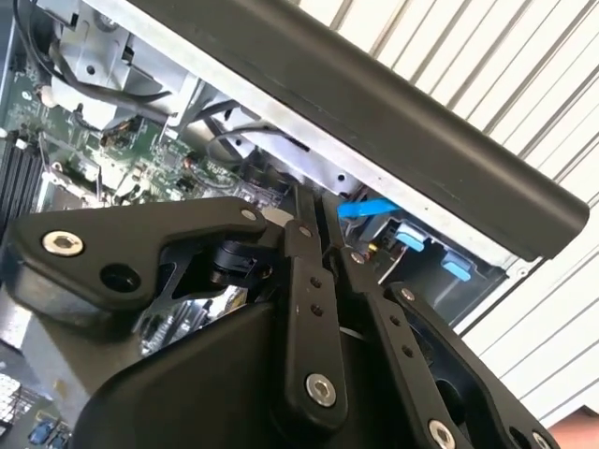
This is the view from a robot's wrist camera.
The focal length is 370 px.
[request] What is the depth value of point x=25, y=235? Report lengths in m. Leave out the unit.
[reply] 0.067
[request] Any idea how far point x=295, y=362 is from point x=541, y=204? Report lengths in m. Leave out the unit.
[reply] 0.162
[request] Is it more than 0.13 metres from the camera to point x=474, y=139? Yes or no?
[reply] yes
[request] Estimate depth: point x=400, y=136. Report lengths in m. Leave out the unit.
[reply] 0.172
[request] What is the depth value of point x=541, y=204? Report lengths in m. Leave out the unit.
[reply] 0.175
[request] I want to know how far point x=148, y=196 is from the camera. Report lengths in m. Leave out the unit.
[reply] 0.380
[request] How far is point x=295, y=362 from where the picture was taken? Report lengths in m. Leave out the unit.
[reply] 0.068
